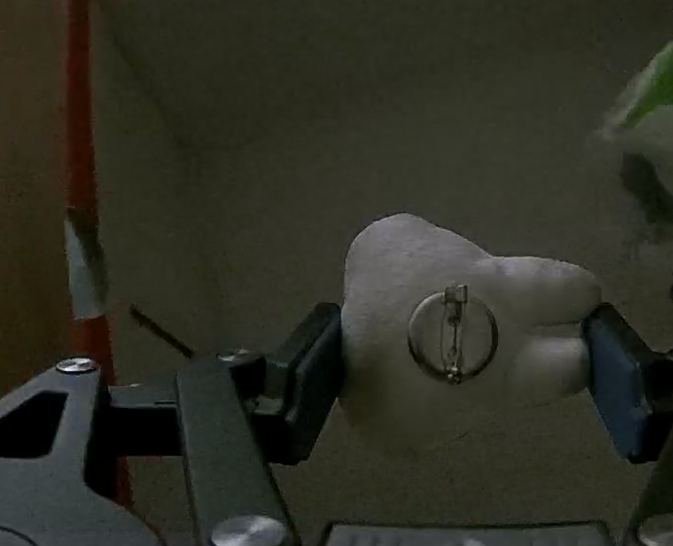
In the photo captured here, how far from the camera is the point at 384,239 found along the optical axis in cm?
15.9

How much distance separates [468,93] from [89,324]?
0.593 ft

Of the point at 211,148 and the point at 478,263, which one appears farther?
the point at 211,148

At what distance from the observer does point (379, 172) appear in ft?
0.90

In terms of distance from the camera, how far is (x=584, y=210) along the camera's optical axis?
0.26 m

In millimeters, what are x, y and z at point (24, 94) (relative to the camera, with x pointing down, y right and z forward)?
(-337, -656, 1384)

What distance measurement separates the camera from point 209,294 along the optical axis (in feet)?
0.87

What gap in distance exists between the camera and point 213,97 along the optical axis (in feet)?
0.88

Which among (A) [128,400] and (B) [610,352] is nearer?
(A) [128,400]

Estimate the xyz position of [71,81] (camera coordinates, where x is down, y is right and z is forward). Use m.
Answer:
(-0.050, -0.076, 0.191)

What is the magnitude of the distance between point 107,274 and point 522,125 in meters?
0.17

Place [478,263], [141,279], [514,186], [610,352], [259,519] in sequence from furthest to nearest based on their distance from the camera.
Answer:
[514,186] → [141,279] → [478,263] → [610,352] → [259,519]

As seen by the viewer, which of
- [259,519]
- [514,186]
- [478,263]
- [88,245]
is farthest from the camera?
[514,186]

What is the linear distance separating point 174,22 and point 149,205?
62 mm

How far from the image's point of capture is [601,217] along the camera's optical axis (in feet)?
0.83

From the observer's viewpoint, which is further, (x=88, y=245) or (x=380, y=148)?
(x=380, y=148)

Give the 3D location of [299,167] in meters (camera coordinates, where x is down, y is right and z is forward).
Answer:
(-0.041, -0.015, 0.282)

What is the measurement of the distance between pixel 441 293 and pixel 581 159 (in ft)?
0.46

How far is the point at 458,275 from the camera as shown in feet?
0.49

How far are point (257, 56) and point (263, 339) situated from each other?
0.330 feet

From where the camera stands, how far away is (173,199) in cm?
25.4

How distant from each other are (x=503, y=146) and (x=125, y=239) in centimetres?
14.8

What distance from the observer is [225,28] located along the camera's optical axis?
9.43 inches
